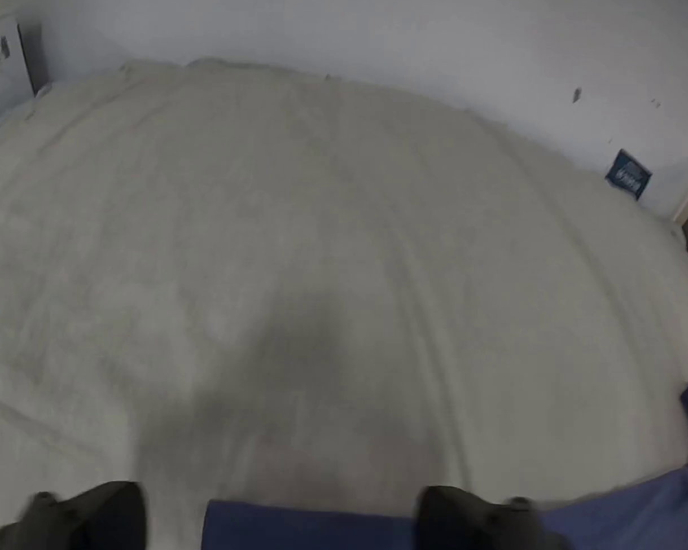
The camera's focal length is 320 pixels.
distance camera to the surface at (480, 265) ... 0.236 m
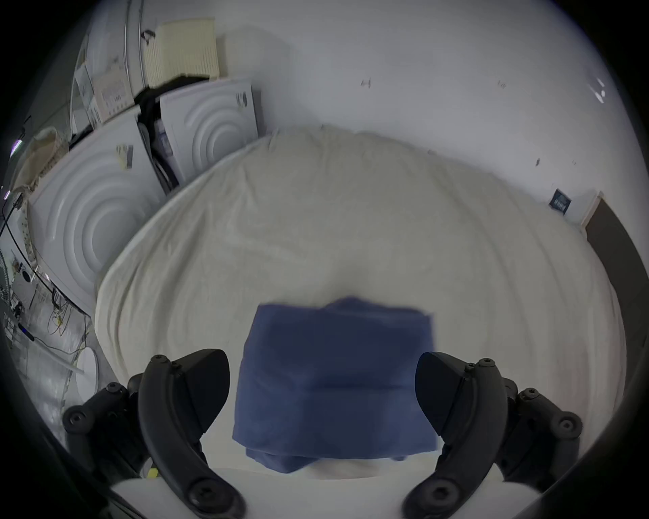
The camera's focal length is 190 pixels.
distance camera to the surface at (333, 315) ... 0.226 m
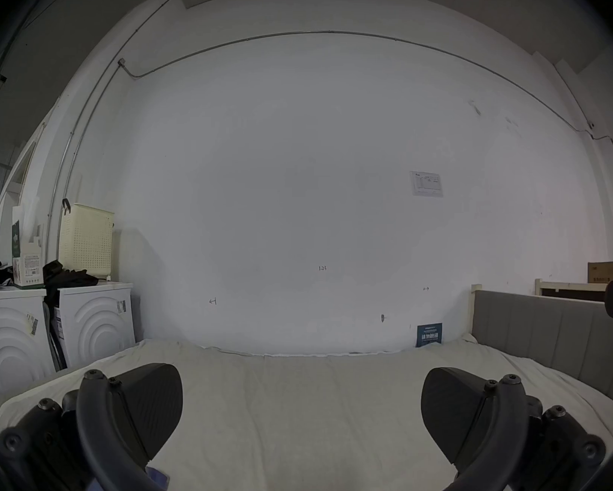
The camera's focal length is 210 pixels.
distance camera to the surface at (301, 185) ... 1.197 m
